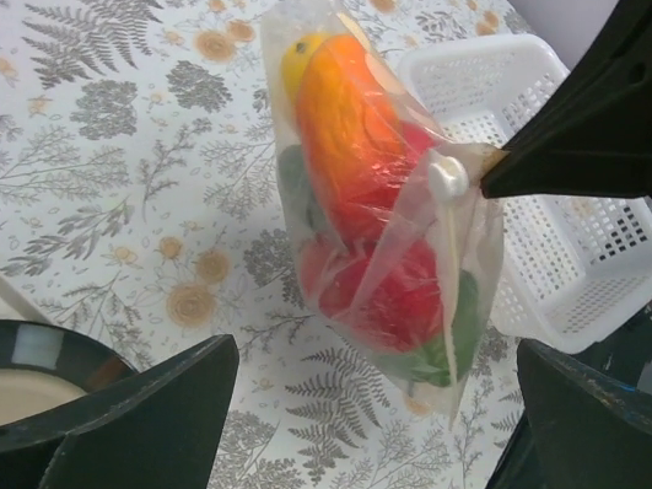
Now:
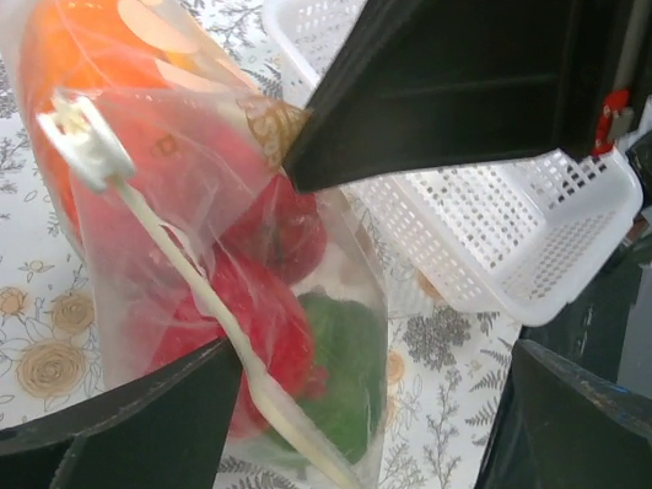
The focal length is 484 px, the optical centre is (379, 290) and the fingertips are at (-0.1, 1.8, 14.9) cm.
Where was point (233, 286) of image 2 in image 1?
[413, 262]
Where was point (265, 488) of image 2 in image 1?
[329, 436]
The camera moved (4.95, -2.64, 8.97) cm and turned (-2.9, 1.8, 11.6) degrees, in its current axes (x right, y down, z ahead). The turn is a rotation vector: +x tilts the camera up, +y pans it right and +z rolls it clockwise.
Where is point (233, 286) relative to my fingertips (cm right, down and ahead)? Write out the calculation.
Match in image 1: (413, 262)
Lens distortion: small
With the camera's turn undone = (413, 262) rotated by (2.9, -1.8, -11.6) degrees = (389, 233)
Disparity in x = 389 - 233 = 156 px
Pixels from centre = 389 - 379 = 10 px
Depth = (focal length · move right - pixels from centre · move ahead) / disparity = (484 · 4.95 - 10 · 8.97) / 156 = (2395.8 - 89.7) / 156 = 2306.1 / 156 = 14.8 cm
Right of the camera = (x - centre x) · depth / focal length = (233 - 379) · 14.8 / 484 = -4.5 cm
Down from the camera = (y - centre y) · depth / focal length = (286 - 290) · 14.8 / 484 = -0.1 cm
From the fingertips = (right, down, depth) - fingertips = (-4.5, -0.1, 14.8) - (-0.1, 1.8, 14.9) = (-4.4, -1.9, -0.1) cm
Between the fingers? maybe
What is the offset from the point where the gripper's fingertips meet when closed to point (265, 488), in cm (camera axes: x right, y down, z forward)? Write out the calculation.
Match in image 1: (329, 436)
Lens distortion: small
With the camera's turn undone = (329, 436) rotated by (2.9, -1.8, -11.6) degrees = (342, 419)
Disparity in x = 342 - 265 = 77 px
Pixels from centre = 342 - 379 = -37 px
Depth = (focal length · move right - pixels from centre · move ahead) / disparity = (484 · 4.95 - (-37) · 8.97) / 77 = (2395.8 - (-331.89)) / 77 = 2727.69 / 77 = 35.4 cm
Right of the camera = (x - centre x) · depth / focal length = (265 - 379) · 35.4 / 484 = -8.3 cm
Down from the camera = (y - centre y) · depth / focal length = (488 - 290) · 35.4 / 484 = 14.5 cm
From the fingertips = (right, down, depth) - fingertips = (-8.3, 14.5, 35.4) - (-0.1, 1.8, 14.9) = (-8.2, 12.7, 20.5) cm
Between the fingers? no
